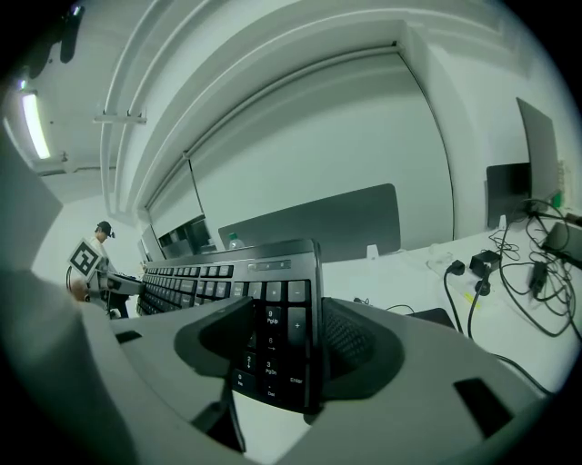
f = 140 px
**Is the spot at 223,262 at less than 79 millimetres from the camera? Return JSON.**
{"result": false}

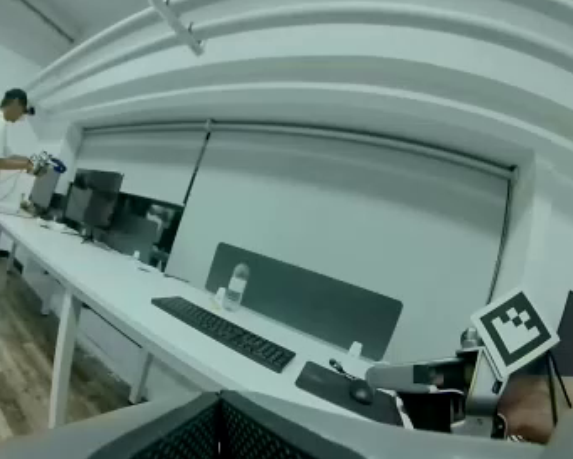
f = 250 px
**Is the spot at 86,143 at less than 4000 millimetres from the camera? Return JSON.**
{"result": true}

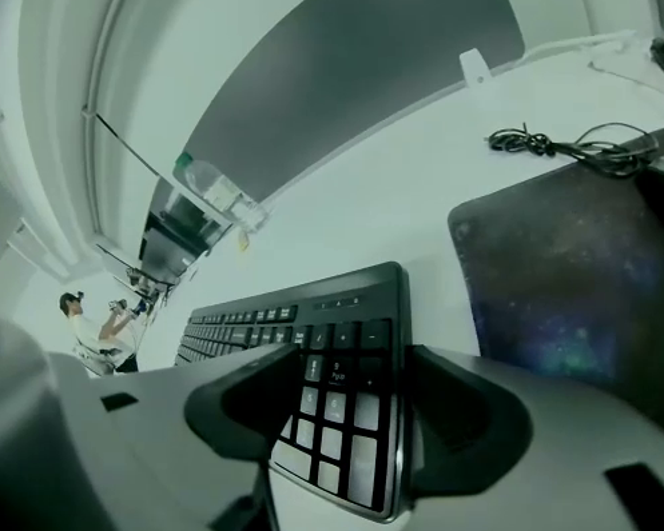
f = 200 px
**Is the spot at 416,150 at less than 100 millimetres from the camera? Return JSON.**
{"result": false}

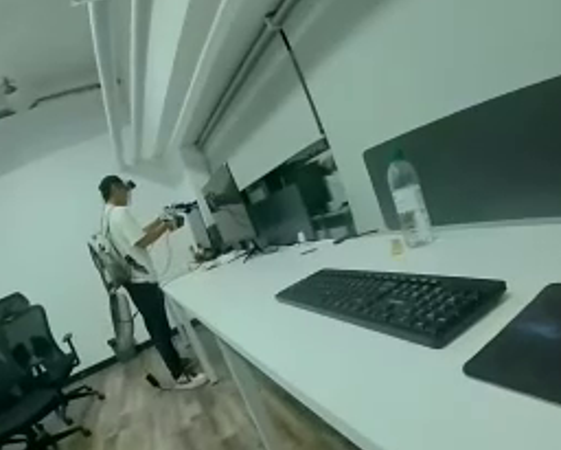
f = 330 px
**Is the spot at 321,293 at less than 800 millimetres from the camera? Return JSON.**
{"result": true}

